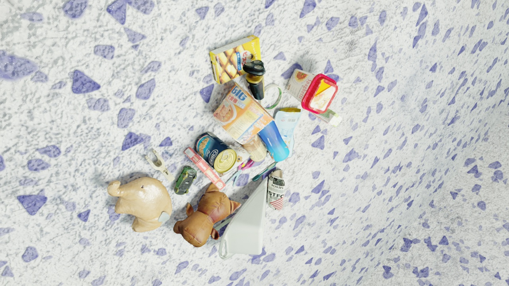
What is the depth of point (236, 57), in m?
0.947
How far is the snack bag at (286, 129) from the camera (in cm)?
123.0
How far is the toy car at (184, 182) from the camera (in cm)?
106.6
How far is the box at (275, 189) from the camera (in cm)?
134.7
